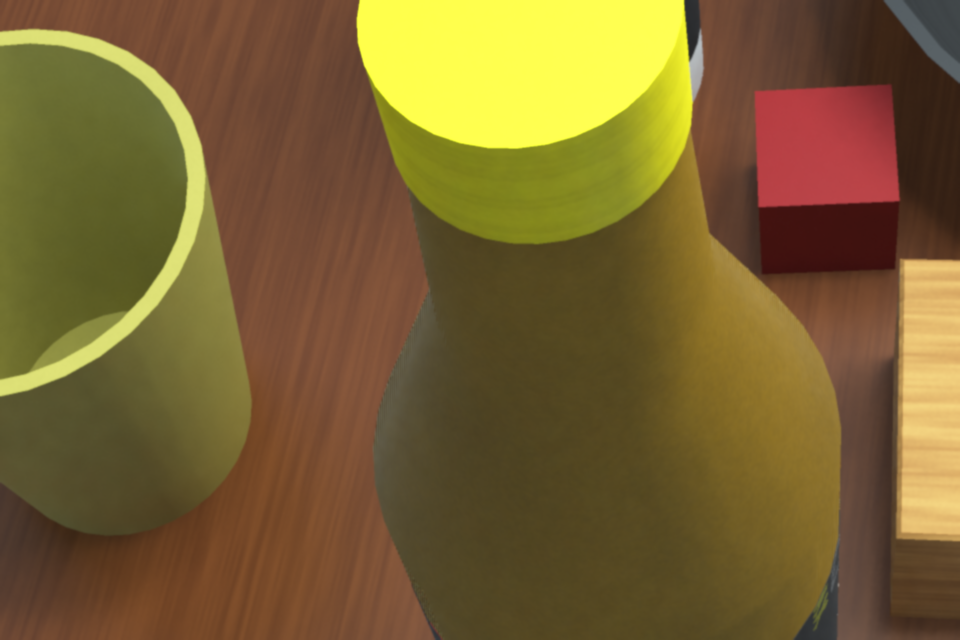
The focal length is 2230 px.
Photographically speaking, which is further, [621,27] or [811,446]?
[811,446]

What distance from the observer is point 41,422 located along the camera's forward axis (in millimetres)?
377

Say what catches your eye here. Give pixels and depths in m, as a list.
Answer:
- cup (85,268): 0.448 m

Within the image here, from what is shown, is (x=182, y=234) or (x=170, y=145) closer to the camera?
(x=182, y=234)

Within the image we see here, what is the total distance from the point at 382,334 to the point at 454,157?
0.255 m

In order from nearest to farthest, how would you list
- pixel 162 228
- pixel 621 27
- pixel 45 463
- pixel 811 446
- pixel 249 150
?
pixel 621 27 < pixel 811 446 < pixel 45 463 < pixel 162 228 < pixel 249 150

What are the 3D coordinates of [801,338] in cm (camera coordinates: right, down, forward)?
(4.0, 0.2, 27.9)

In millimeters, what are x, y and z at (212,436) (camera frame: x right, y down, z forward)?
(-51, 22, 424)

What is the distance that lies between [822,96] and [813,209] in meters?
0.025

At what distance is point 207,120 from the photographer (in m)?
0.486

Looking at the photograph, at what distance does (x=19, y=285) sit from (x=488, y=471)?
8.36 inches

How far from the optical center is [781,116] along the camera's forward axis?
43.5 cm

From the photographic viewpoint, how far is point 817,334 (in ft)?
1.449

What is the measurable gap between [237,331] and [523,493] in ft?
0.597

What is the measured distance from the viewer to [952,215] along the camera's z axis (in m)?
0.450

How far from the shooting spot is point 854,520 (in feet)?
1.385

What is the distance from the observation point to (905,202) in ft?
1.486

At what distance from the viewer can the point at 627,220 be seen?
0.702ft
